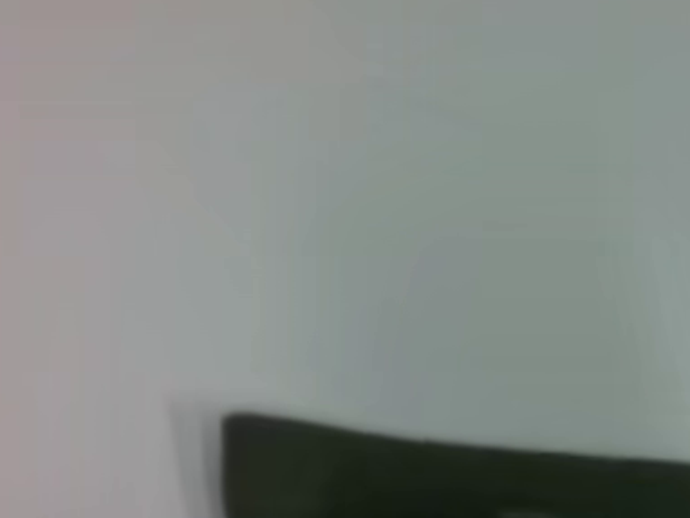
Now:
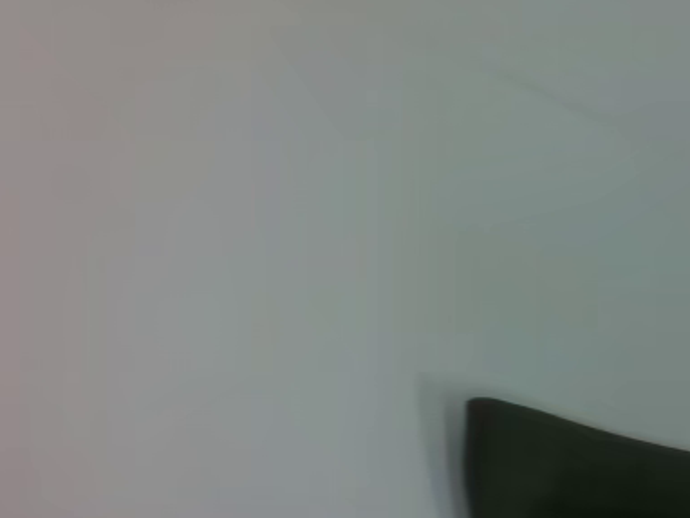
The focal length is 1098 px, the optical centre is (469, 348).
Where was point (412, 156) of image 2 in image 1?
[157, 165]
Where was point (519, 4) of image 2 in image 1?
[276, 1]
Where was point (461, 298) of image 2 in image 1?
[217, 311]
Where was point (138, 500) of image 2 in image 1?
out of view
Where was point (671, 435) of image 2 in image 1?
[458, 431]
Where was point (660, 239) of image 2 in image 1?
[441, 231]
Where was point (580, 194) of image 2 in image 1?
[351, 191]
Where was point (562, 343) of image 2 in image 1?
[335, 348]
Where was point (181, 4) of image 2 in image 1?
out of view
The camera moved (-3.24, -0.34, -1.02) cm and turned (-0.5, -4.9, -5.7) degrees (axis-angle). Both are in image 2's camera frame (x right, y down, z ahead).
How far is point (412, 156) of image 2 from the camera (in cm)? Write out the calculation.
Same point in image 1: (157, 165)
Lens distortion: small
Without the rotation = (157, 165) rotated by (0.5, 4.9, 5.7) degrees = (275, 134)
Parallax in x = 275 - 412 = -137 px
Pixels from centre = 275 - 469 = -194 px
Depth = (focal length * move right - pixels from centre * move ahead) / parallax = (1098 * (-3.24) - (-194) * (-1.02)) / (-137) = (-3557.52 - 197.88) / (-137) = -3755.4 / (-137) = 27.4 cm
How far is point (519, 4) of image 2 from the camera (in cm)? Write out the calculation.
Same point in image 1: (276, 1)
Lens distortion: small
Without the rotation = (276, 1) rotated by (0.5, 4.9, 5.7) degrees = (407, -19)
Parallax in x = 407 - 519 = -112 px
Pixels from centre = 407 - 469 = -62 px
Depth = (focal length * move right - pixels from centre * move ahead) / parallax = (1098 * (-3.24) - (-62) * (-1.02)) / (-112) = (-3557.52 - 63.24) / (-112) = -3620.76 / (-112) = 32.3 cm
